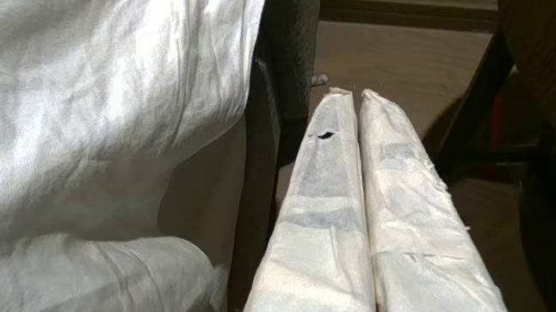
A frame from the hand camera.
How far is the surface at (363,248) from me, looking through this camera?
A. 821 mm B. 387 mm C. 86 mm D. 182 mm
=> C
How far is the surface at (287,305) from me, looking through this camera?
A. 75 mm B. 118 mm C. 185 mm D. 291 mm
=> A
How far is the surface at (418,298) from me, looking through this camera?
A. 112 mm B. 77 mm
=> B
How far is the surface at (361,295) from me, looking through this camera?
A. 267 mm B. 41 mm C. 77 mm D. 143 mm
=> C
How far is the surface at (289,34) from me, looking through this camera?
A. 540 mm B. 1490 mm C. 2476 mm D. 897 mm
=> A
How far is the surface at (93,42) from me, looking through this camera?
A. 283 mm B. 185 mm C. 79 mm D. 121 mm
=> B
